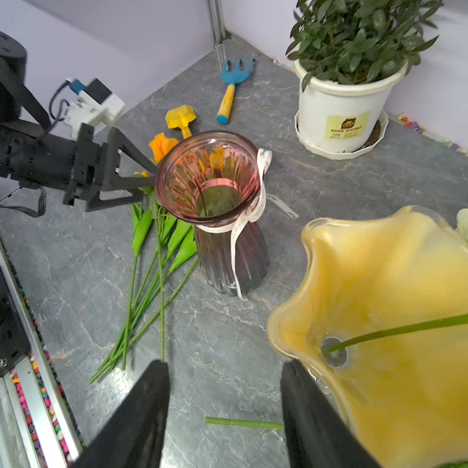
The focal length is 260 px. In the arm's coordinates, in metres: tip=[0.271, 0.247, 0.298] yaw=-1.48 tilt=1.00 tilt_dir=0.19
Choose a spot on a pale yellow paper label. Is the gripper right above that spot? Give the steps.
Pale yellow paper label: pixel (344, 127)
Spot straight below the gripper: (254, 389)
Gap right in the image ≈ 0.164 m
Gap up in the image ≈ 0.345 m
Image right, in the arm's axes = (cos(yaw), sin(yaw)) = (cos(-1.48), sin(-1.48)) = (0.091, -0.996)
Image up, in the arm's axes = (-sin(yaw), cos(yaw)) = (0.996, 0.091)
Move = gap right * image right + gap up * image up = 0.164 * (0.091, -0.996) + 0.345 * (0.996, 0.091) = (0.359, -0.132) m
Target = tip + move = (0.271, 0.247) + (0.359, -0.132) = (0.630, 0.115) m
Length of the move = sqrt(0.359^2 + (-0.132)^2) = 0.382 m
Lined up (within 0.02 m)? 0.382 >= 0.02, so no
